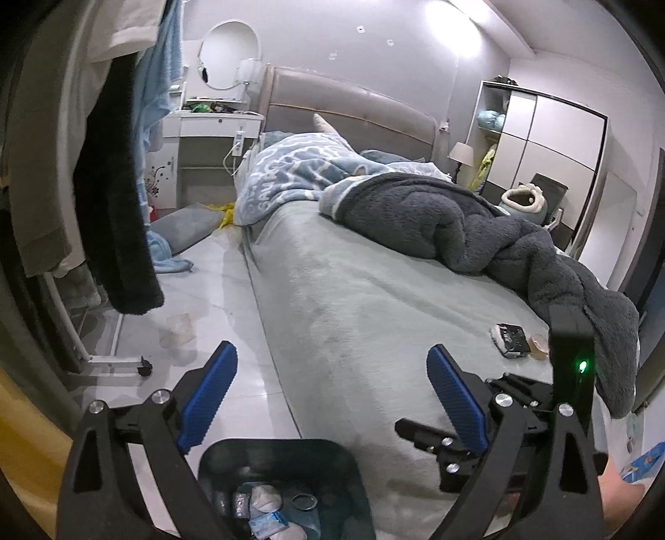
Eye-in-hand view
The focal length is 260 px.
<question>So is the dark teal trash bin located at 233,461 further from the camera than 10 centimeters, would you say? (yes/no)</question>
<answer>Yes</answer>
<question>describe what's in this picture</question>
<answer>A gripper with blue pads is held over a dark bin in a bedroom with an unmade bed, hanging clothes on the left, and a white vanity and wardrobe at the back.</answer>
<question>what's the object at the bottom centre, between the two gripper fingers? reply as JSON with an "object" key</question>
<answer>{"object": "dark plastic bin with small items inside"}</answer>
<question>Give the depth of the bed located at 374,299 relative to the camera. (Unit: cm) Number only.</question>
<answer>37.6</answer>
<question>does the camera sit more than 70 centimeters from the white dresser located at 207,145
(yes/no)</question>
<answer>Yes</answer>
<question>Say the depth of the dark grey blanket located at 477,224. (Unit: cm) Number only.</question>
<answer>52.5</answer>
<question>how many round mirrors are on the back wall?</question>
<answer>There is one round mirror.</answer>
